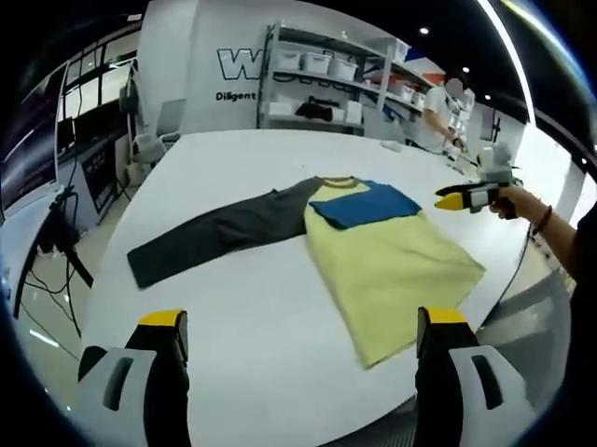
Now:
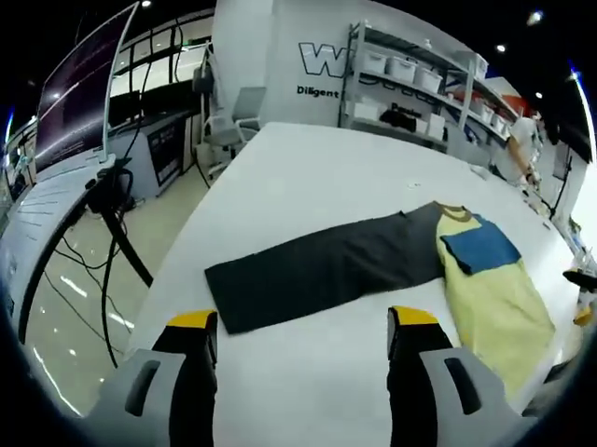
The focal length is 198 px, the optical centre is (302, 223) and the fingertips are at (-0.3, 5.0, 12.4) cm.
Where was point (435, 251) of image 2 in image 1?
[301, 215]
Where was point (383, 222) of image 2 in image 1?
[256, 200]
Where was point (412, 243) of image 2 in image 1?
[280, 212]
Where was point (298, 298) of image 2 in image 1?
[183, 260]
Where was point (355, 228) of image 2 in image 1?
[229, 208]
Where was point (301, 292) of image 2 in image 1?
[186, 256]
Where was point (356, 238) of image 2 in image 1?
[227, 215]
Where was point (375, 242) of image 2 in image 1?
[244, 216]
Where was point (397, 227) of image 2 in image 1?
[268, 202]
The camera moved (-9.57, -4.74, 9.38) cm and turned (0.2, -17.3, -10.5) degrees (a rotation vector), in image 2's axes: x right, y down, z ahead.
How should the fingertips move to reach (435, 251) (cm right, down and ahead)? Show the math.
Match in image 1: (301, 215)
Lens distortion: too large to triangulate
Depth by eye ≈ 25.3 cm
Right of the camera ≈ 20.3 cm
Down from the camera ≈ 4.4 cm
From the fingertips = (right, down, depth) - fingertips = (20.3, 4.4, 25.3) - (-0.3, 5.0, 12.4) = (20.6, -0.6, 12.9) cm
Is that point where the fingertips would close? no
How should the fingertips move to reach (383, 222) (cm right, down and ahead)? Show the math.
Match in image 1: (256, 200)
Lens distortion: too large to triangulate
Depth by eye ≈ 30.3 cm
Right of the camera ≈ 13.1 cm
Down from the camera ≈ -0.2 cm
From the fingertips = (right, down, depth) - fingertips = (13.1, -0.2, 30.3) - (-0.3, 5.0, 12.4) = (13.4, -5.2, 17.9) cm
Is that point where the fingertips would close? no
